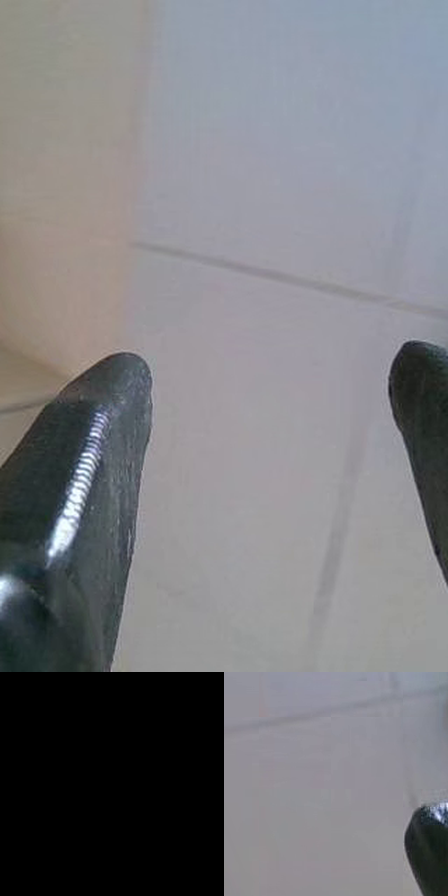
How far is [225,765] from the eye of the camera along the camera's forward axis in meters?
0.436

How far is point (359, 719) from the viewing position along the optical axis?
1.411ft

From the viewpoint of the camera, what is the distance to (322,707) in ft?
1.405

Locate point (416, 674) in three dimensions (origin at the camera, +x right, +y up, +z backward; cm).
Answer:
(7.0, 9.8, -42.2)

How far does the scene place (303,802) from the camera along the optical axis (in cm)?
44.1

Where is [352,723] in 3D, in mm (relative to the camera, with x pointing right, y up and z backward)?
(14, 56, -430)

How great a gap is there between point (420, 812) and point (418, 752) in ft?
1.096

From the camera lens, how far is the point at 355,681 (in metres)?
0.425

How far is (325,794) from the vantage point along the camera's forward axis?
0.441m

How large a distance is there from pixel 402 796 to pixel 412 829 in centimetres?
33.8

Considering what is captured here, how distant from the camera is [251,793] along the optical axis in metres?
0.440

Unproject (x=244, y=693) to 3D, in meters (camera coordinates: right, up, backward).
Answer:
(-0.087, 0.086, -0.426)

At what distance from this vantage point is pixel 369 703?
428 mm

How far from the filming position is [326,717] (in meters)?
0.430
